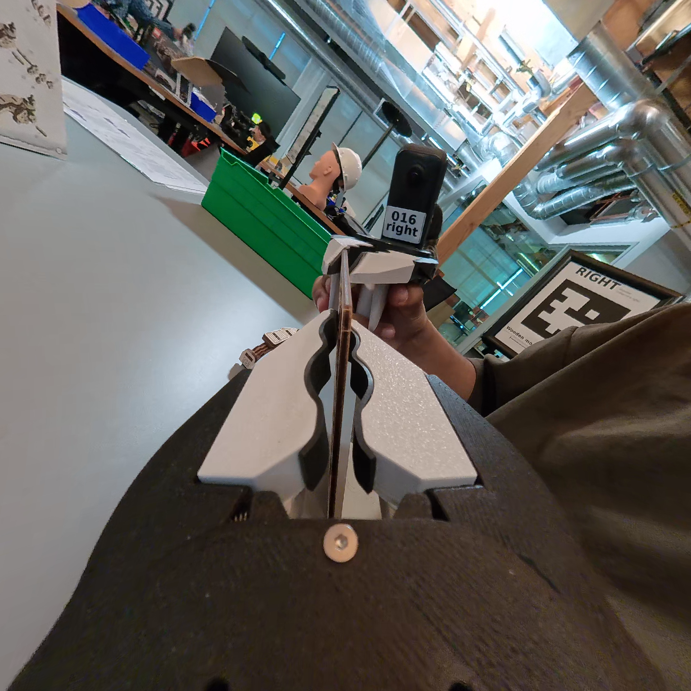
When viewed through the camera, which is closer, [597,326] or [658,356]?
[658,356]

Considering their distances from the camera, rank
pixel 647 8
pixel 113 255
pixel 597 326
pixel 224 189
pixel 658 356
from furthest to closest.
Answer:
pixel 647 8 → pixel 224 189 → pixel 597 326 → pixel 658 356 → pixel 113 255

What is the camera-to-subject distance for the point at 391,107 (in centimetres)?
279.9

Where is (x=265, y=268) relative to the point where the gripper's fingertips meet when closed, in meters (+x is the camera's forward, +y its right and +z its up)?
(0.364, -0.142, 0.123)

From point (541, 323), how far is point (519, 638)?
852 millimetres

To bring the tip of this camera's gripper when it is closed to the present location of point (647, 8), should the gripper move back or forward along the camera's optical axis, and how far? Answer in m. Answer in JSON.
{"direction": "forward", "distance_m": 1.953}

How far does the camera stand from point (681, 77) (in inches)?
85.88

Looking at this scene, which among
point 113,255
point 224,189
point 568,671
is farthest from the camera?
point 224,189

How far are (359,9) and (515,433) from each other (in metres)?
5.404

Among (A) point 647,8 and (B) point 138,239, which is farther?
(A) point 647,8

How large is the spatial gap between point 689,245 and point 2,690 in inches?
140.37

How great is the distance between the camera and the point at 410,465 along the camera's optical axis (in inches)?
2.65

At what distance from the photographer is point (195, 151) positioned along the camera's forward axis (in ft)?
10.575

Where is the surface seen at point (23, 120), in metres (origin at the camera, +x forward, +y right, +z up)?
(0.274, -0.304, 0.213)

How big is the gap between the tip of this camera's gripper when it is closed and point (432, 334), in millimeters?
186

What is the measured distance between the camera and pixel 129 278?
24.6 centimetres

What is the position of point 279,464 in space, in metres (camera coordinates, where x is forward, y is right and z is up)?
(0.067, -0.015, -0.027)

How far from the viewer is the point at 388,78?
425.6cm

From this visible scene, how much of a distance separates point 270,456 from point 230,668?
0.035m

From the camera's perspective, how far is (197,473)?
0.214ft

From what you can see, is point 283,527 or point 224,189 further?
point 224,189

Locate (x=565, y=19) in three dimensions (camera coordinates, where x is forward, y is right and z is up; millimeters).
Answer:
(1812, 1376, 2037)

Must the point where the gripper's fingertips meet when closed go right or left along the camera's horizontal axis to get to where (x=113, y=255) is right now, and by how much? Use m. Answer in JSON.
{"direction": "left", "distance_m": 0.204}

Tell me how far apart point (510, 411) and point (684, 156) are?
2.726m

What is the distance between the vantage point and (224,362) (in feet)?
0.815

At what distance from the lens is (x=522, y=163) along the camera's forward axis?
2.536m

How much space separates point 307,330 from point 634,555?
0.926 feet
